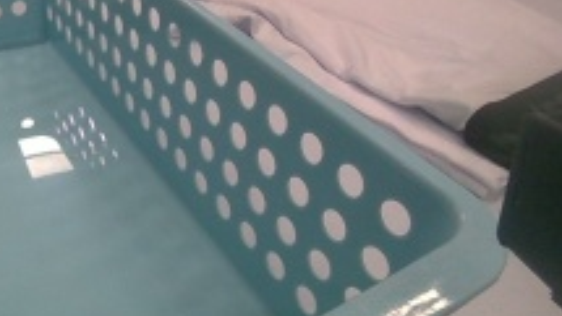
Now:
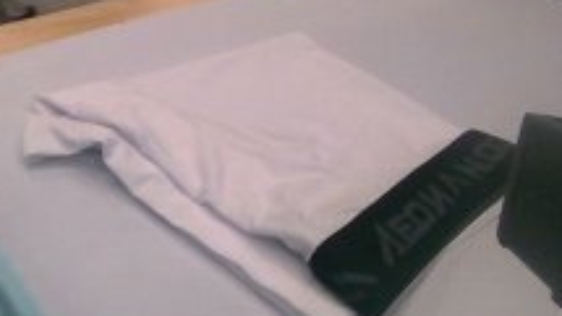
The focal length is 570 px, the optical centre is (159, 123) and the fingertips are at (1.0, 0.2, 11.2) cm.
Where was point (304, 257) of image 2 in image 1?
[456, 124]
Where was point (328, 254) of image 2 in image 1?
[486, 117]
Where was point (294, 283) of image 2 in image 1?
[447, 143]
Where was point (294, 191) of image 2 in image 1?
[440, 76]
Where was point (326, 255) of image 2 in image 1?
[484, 118]
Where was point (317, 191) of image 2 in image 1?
[464, 77]
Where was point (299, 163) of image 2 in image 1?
[442, 56]
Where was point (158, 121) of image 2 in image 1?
[297, 13]
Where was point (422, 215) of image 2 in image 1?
out of view
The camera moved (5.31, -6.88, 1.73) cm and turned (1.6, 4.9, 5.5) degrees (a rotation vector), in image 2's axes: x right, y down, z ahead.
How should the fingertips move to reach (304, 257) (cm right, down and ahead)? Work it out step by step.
In image 1: (456, 124)
Lens distortion: small
Without the rotation = (456, 124) rotated by (-1.6, -4.9, -5.5) degrees = (396, 114)
Disparity in y = 114 - 257 = -143 px
Pixels from centre = 114 - 123 = -9 px
Depth = (focal length * move down - pixels from centre * move ahead) / disparity = (570 * (-6.88) - (-9) * 1.73) / (-143) = (-3921.6 - (-15.57)) / (-143) = -3906.03 / (-143) = 27.3 cm
Right of the camera = (x - centre x) * depth / focal length = (304 - 159) * 27.3 / 570 = 6.9 cm
Down from the camera = (y - centre y) * depth / focal length = (257 - 123) * 27.3 / 570 = 6.4 cm
Offset = (right, down, depth) - fingertips = (6.9, 6.4, 27.3) - (1.0, 0.2, 11.2) = (5.9, 6.2, 16.1) cm
Would the fingertips close on that exact spot? no
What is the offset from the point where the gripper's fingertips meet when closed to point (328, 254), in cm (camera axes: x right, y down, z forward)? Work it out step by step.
In image 1: (486, 117)
Lens distortion: small
Without the rotation = (486, 117) rotated by (-1.6, -4.9, -5.5) degrees = (423, 105)
Disparity in y = 105 - 254 = -149 px
Pixels from centre = 105 - 123 = -18 px
Depth = (focal length * move down - pixels from centre * move ahead) / disparity = (570 * (-6.88) - (-18) * 1.73) / (-149) = (-3921.6 - (-31.14)) / (-149) = -3890.46 / (-149) = 26.1 cm
Right of the camera = (x - centre x) * depth / focal length = (328 - 159) * 26.1 / 570 = 7.7 cm
Down from the camera = (y - centre y) * depth / focal length = (254 - 123) * 26.1 / 570 = 6.0 cm
Offset = (right, down, depth) - fingertips = (7.7, 6.0, 26.1) - (1.0, 0.2, 11.2) = (6.7, 5.8, 14.9) cm
Would the fingertips close on that exact spot? no
